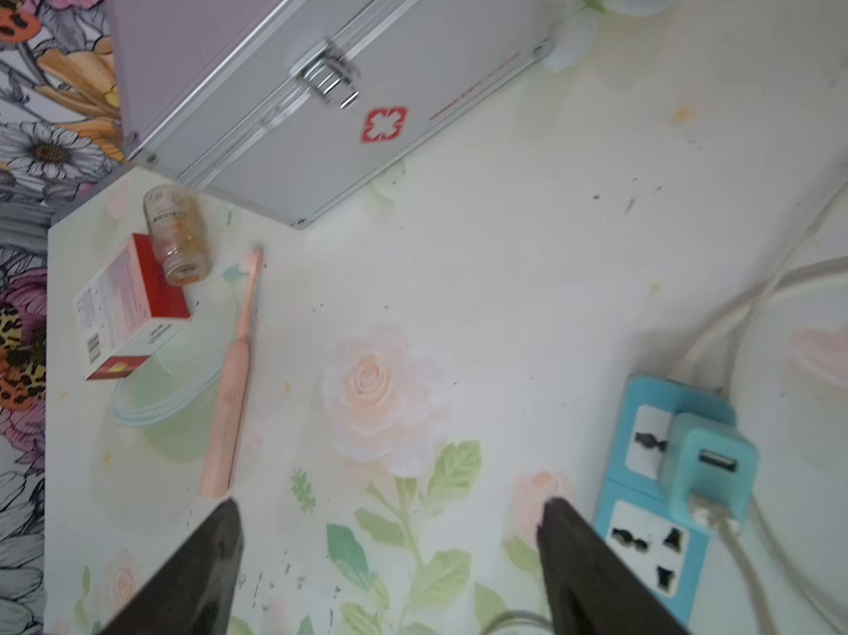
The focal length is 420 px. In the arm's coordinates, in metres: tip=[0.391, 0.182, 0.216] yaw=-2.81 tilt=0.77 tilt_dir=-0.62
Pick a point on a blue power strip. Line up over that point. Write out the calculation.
Blue power strip: at (647, 536)
Where the gripper would land: (550, 401)
Offset right in the image ≈ 0.051 m
Offset up in the image ≈ -0.057 m
Image right, in the arm's axes = (cos(yaw), sin(yaw)) = (cos(-2.81), sin(-2.81)) = (-0.946, -0.326)
Image up, in the arm's axes = (-sin(yaw), cos(yaw)) = (0.326, -0.946)
Move = offset right × image right + offset up × image up = 0.051 × (-0.946, -0.326) + (-0.057) × (0.326, -0.946) = (-0.067, 0.037) m
Target = tip + move = (0.391, 0.182) + (-0.067, 0.037) = (0.324, 0.219) m
Length of the move = √((-0.067)² + 0.037²) = 0.077 m
Lined up to begin with (within 0.02 m)? 0.077 ≥ 0.02, so no
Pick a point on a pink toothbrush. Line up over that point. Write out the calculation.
Pink toothbrush: at (234, 378)
Where the gripper would land: (550, 401)
Offset right in the image ≈ -0.280 m
Offset up in the image ≈ 0.001 m
Image right, in the arm's axes = (cos(yaw), sin(yaw)) = (cos(-2.81), sin(-2.81)) = (-0.946, -0.326)
Image up, in the arm's axes = (-sin(yaw), cos(yaw)) = (0.326, -0.946)
Move = offset right × image right + offset up × image up = -0.280 × (-0.946, -0.326) + 0.001 × (0.326, -0.946) = (0.265, 0.090) m
Target = tip + move = (0.391, 0.182) + (0.265, 0.090) = (0.656, 0.272) m
Length of the move = √(0.265² + 0.090²) = 0.280 m
Lined up to begin with (within 0.02 m)? 0.280 ≥ 0.02, so no
